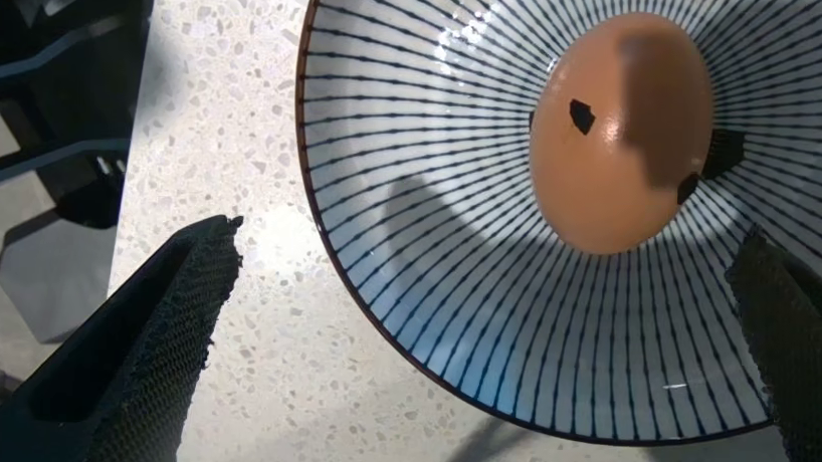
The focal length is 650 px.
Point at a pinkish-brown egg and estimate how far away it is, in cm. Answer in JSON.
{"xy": [620, 133], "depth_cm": 14.2}
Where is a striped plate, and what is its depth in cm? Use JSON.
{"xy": [400, 337], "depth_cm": 19.2}
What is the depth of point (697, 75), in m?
0.143
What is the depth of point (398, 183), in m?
0.190
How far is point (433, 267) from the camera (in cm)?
19.8
